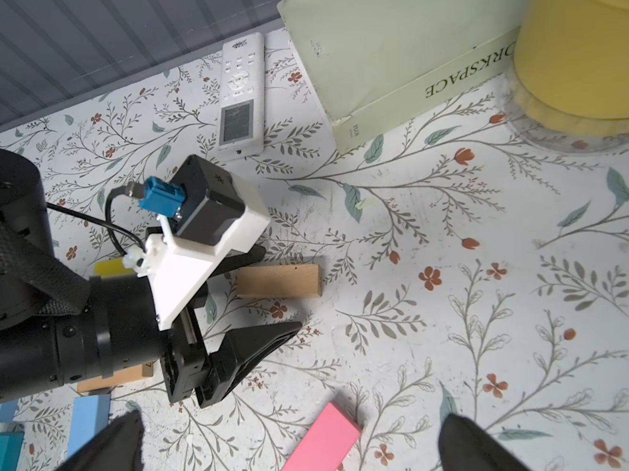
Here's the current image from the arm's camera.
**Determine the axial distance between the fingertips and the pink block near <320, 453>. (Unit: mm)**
78 mm

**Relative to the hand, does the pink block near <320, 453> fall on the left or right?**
Right

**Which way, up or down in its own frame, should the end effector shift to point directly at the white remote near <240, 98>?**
Up

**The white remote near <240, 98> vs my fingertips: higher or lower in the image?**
Higher

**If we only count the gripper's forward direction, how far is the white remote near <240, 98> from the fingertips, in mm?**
325 mm

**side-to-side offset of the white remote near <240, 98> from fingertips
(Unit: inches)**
2.5 in left

